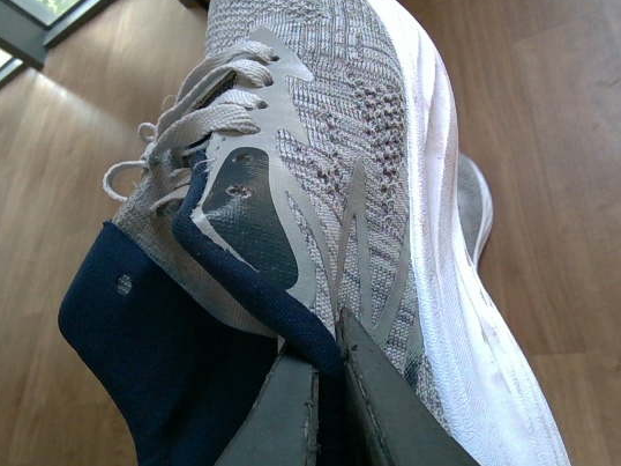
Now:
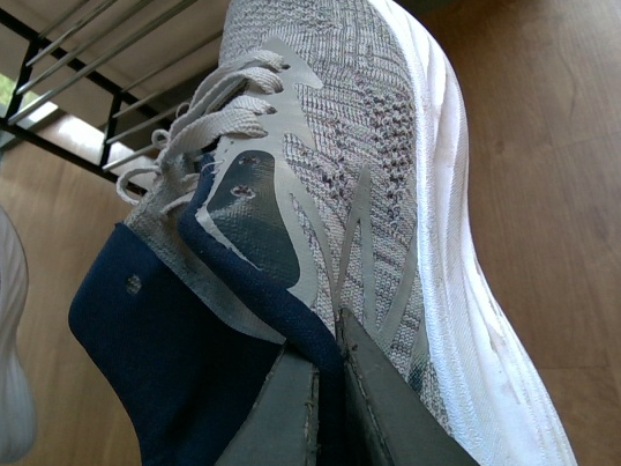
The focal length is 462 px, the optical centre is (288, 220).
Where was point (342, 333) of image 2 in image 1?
on the gripper
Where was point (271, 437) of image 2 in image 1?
on the gripper
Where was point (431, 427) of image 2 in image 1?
on the gripper
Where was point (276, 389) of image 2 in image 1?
on the gripper
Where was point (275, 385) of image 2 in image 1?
on the gripper
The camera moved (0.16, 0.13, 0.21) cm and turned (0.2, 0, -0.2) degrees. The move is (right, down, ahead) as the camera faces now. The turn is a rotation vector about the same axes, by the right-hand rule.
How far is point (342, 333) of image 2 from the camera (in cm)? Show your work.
In image 1: it moves with the camera, so can't triangulate
Estimated depth ≈ 8.4 cm
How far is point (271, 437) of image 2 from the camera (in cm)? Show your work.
In image 1: it moves with the camera, so can't triangulate
Estimated depth ≈ 6.3 cm
